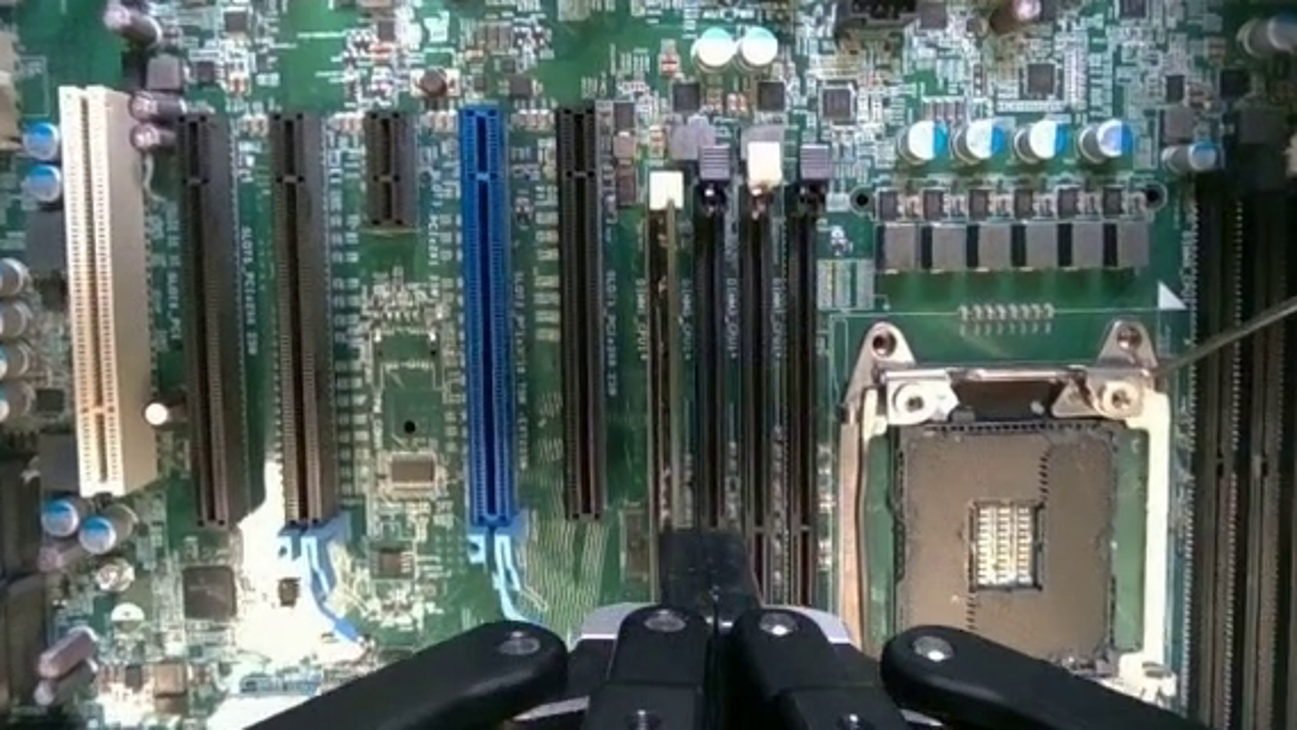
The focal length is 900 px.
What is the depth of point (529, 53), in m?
0.20
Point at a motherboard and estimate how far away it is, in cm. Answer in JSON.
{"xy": [472, 258], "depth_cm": 19.8}
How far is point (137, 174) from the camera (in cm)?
19.7
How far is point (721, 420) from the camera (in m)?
0.20
